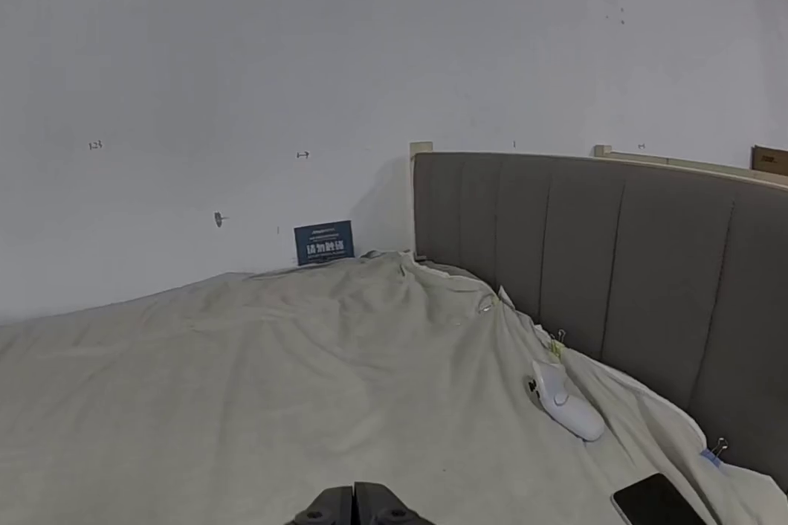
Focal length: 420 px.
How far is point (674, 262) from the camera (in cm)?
39.5
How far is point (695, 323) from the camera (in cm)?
37.4
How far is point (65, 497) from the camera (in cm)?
39.4
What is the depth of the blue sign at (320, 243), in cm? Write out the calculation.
Physical size ≈ 17.4 cm
Endpoints: (296, 247), (352, 239)
Size in the image = √((352 - 296)² + (247 - 239)²) = 57 px
Distance = focal length × physical size / size in the image = 420 × 17.4 / 57 = 128.2 cm
